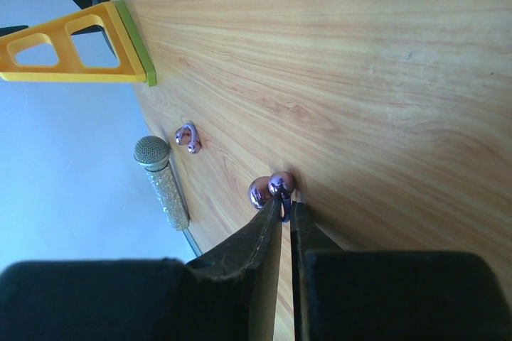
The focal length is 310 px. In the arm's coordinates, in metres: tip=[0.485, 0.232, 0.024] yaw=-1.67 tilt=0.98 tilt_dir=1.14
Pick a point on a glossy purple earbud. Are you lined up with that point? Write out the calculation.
Glossy purple earbud: pixel (270, 189)
Where the gripper would land if it went straight down: (296, 200)
Offset right in the picture ≈ -0.007 m
Offset up in the picture ≈ 0.007 m
Picture right, in the arm's axes = (cos(yaw), sin(yaw)) = (cos(-1.67), sin(-1.67)) = (-0.099, -0.995)
Picture up, in the arm's axes = (-sin(yaw), cos(yaw)) = (0.995, -0.099)
Move = offset right × picture right + offset up × picture up = -0.007 × (-0.099, -0.995) + 0.007 × (0.995, -0.099) = (0.008, 0.006) m
Target = tip + move = (0.485, 0.232) + (0.008, 0.006) = (0.493, 0.238) m
Length of the move = √(0.008² + 0.006²) = 0.010 m
Lined up (within 0.02 m)? 0.010 < 0.02, so yes
